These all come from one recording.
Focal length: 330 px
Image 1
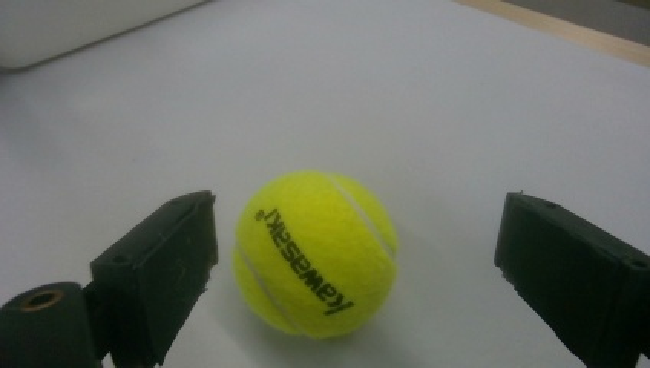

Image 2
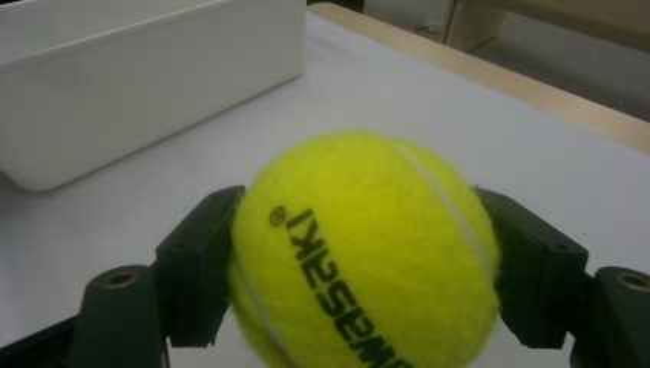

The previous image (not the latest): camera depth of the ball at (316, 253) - 0.109 m
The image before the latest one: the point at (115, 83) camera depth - 0.266 m
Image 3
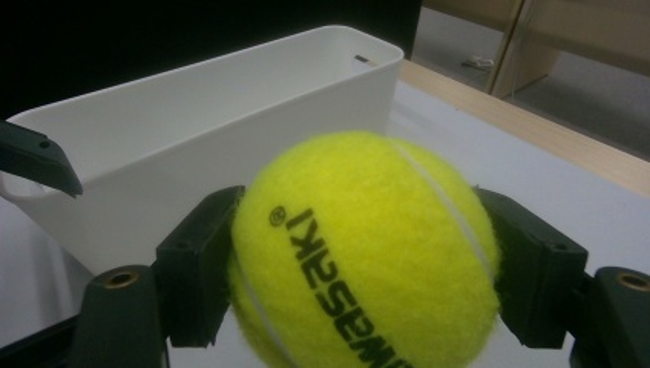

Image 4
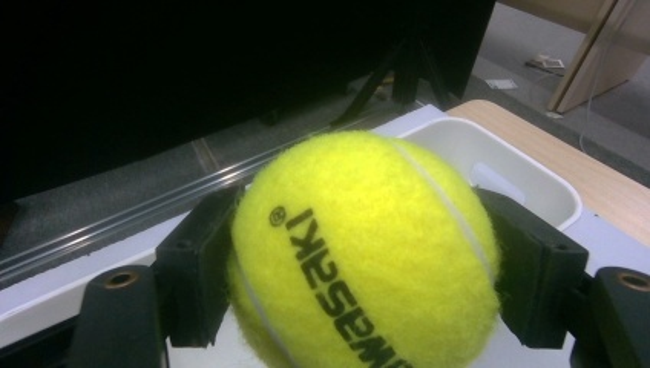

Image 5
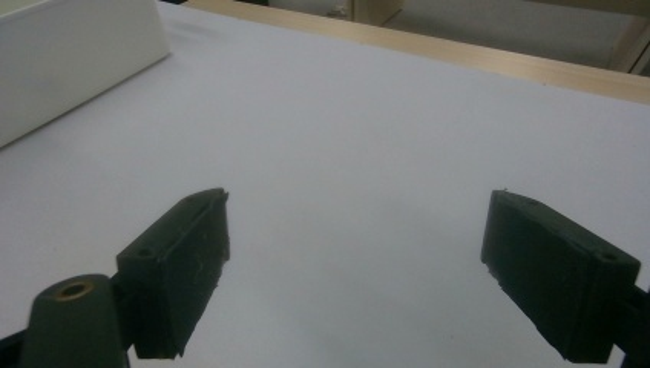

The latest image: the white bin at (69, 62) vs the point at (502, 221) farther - the white bin at (69, 62)
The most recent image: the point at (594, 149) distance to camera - 0.267 m
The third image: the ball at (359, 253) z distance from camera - 0.059 m
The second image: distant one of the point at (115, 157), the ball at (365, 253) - the point at (115, 157)
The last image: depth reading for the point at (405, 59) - 0.377 m
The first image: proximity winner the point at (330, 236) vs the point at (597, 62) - the point at (330, 236)
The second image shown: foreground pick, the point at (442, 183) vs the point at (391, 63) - the point at (442, 183)
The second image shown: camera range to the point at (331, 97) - 0.332 m
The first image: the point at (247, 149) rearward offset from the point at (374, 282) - 0.110 m
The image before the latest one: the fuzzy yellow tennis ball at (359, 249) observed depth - 0.064 m
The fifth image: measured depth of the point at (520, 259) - 0.082 m
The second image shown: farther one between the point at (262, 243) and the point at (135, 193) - the point at (135, 193)
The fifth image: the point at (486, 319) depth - 0.186 m
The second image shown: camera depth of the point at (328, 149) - 0.072 m
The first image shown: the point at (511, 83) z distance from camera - 0.278 m
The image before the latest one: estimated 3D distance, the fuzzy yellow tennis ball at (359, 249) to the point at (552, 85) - 1.998 m
